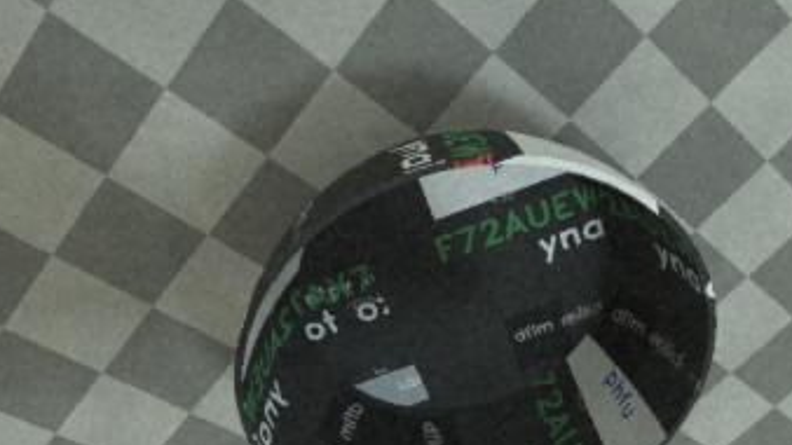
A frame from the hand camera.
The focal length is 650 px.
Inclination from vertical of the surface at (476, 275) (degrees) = 90
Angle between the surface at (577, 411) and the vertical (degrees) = 16
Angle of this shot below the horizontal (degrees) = 63
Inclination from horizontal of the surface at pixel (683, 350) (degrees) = 84
